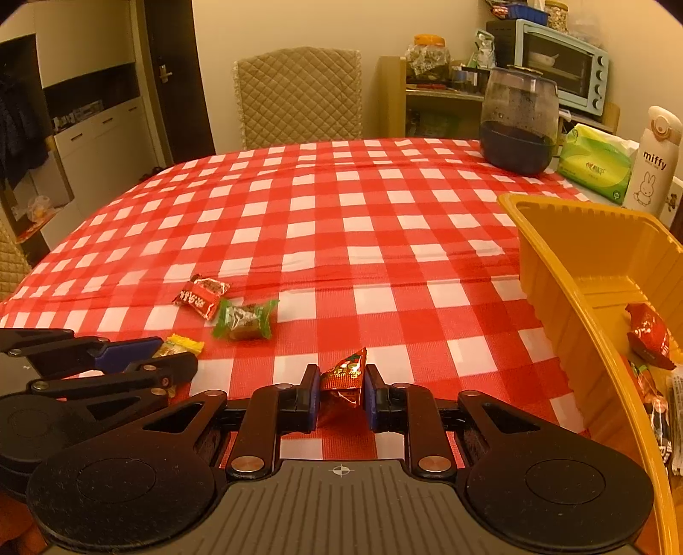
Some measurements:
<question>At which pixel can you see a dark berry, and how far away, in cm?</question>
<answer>Not in frame</answer>
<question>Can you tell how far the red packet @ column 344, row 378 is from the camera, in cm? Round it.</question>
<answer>13 cm</answer>
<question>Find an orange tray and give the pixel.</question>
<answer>column 554, row 264</answer>
